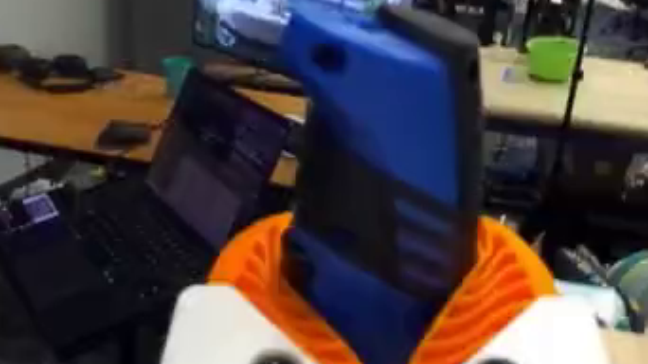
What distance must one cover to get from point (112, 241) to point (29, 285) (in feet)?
0.439

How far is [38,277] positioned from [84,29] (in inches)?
99.61

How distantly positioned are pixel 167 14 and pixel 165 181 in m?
2.192

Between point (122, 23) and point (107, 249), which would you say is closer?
point (107, 249)

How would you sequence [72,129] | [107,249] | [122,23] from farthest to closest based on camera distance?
[122,23], [72,129], [107,249]

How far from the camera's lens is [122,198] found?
116.1 centimetres

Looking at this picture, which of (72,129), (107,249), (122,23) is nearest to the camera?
(107,249)

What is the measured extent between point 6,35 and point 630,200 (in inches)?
96.29

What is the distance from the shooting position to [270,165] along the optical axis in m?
0.972

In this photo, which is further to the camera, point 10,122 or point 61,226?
point 10,122

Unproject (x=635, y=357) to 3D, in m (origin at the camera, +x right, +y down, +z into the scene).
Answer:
(0.396, 0.223, 0.859)

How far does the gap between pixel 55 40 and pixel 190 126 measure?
7.322ft

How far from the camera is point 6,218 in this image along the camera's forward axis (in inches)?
43.27

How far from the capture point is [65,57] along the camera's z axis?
2062mm

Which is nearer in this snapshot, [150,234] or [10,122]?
[150,234]

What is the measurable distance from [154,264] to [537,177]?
2193mm

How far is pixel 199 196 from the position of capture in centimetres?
107.8

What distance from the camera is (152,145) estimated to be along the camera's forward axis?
1613mm

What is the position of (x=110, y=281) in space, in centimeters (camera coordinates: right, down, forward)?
(-28.7, 13.4, 95.5)

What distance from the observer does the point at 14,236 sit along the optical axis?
1054 mm

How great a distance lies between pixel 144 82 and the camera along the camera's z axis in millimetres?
2079

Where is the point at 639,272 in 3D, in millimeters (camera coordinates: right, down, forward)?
(521, 149, 1118)

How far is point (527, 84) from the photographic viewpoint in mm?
2456
